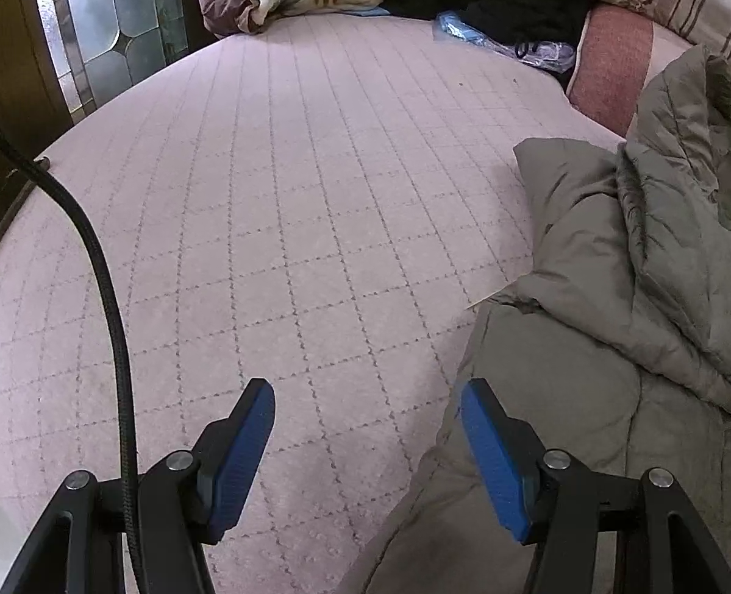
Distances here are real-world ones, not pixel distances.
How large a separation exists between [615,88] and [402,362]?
0.550m

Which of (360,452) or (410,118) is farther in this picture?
(410,118)

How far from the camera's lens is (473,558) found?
0.347ft

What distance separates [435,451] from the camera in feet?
0.452

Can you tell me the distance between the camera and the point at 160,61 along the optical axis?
0.679m

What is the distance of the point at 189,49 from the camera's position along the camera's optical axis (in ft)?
2.365

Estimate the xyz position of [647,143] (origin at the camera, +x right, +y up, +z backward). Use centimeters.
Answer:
(29.3, 15.8, -28.2)

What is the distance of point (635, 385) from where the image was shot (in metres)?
0.155

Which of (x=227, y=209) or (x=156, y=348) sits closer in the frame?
(x=156, y=348)

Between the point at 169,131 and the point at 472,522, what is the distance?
0.387 meters

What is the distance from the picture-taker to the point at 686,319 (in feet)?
0.503

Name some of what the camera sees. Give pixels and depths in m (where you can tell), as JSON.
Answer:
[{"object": "pink quilted bed", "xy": [280, 185], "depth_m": 0.265}, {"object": "jacket", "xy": [645, 307], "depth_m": 0.163}, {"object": "black cable", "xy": [109, 307]}, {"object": "plastic bag", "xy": [461, 29], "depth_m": 0.474}]

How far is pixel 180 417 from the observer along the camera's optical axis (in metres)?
0.163

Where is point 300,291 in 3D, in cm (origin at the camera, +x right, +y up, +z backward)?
(-3.7, 0.3, -21.2)

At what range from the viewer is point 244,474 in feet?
0.269

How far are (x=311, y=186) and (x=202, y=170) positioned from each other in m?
0.096

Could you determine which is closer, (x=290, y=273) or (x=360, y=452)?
(x=360, y=452)

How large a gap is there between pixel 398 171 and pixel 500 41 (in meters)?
0.408
